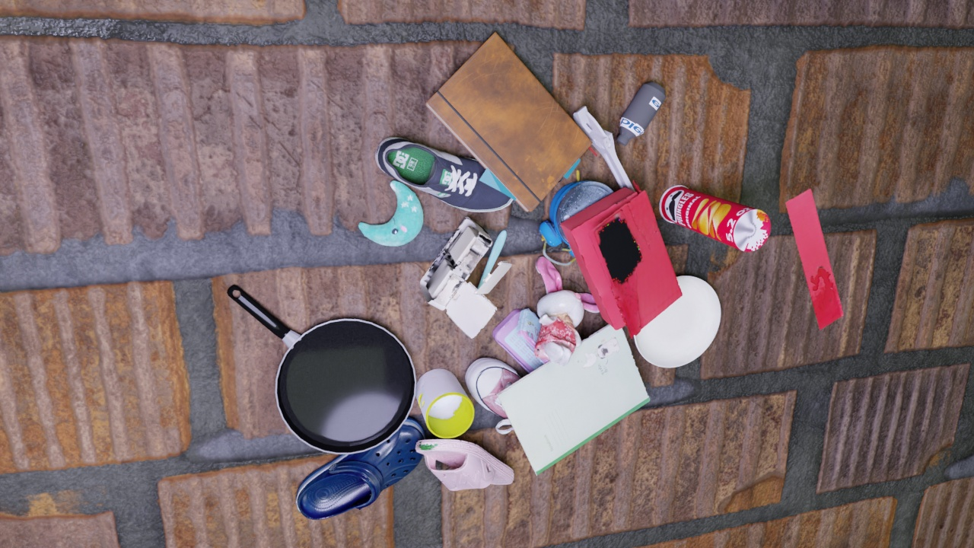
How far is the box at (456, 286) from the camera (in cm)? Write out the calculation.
Opposite edges: (488, 235), (435, 308)
Real span parallel to the image plane ~ 14.2 cm
Span in pixels = sqrt((488 - 435)**2 + (308 - 235)**2) = 90 px
Focal length ~ 700 px
Depth = focal length * real span / span in pixels = 700 * 14.2 / 90 = 110.4 cm
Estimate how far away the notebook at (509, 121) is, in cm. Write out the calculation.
Opposite edges: (459, 68), (562, 178)
Real span parallel to the image plane ~ 23.6 cm
Span in pixels = sqrt((562 - 459)**2 + (178 - 68)**2) = 151 px
Depth = focal length * real span / span in pixels = 700 * 23.6 / 151 = 109.4 cm
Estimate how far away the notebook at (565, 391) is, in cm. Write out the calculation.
Opposite edges: (516, 435), (635, 360)
Real span parallel to the image plane ~ 24.5 cm
Span in pixels = sqrt((635 - 516)**2 + (435 - 360)**2) = 141 px
Depth = focal length * real span / span in pixels = 700 * 24.5 / 141 = 121.6 cm
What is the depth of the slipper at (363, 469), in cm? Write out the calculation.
Opposite edges: (297, 507), (425, 437)
Real span parallel to the image plane ~ 25.0 cm
Span in pixels = sqrt((425 - 297)**2 + (507 - 437)**2) = 146 px
Depth = focal length * real span / span in pixels = 700 * 25.0 / 146 = 119.9 cm
